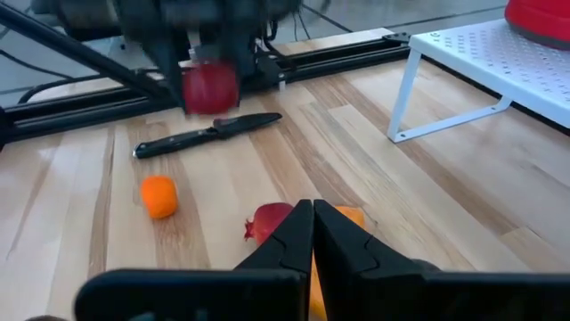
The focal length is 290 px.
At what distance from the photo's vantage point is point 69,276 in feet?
0.840

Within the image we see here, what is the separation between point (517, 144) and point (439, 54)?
20.4 centimetres

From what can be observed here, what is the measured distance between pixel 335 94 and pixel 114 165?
345 mm

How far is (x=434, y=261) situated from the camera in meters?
0.261

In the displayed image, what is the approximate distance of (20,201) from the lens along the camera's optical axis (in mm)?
324

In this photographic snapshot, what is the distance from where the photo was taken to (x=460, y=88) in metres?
0.497

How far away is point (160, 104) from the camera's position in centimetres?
45.3

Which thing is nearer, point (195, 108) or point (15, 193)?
point (195, 108)

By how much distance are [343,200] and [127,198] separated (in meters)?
0.242

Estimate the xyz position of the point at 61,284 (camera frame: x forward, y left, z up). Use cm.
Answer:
(25.1, 19.7, -10.7)

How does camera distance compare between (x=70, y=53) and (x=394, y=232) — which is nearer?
(x=394, y=232)

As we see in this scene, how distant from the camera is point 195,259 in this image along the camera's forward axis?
10.55 inches

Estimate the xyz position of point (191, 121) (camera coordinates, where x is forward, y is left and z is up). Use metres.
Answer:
(0.435, 0.141, 0.061)

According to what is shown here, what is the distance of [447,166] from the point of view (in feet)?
1.160

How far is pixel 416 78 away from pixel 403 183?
0.918 ft

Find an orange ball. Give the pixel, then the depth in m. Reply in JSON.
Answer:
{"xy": [159, 196], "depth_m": 0.286}

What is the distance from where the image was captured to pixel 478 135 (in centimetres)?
39.8

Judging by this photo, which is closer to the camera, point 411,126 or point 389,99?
point 411,126
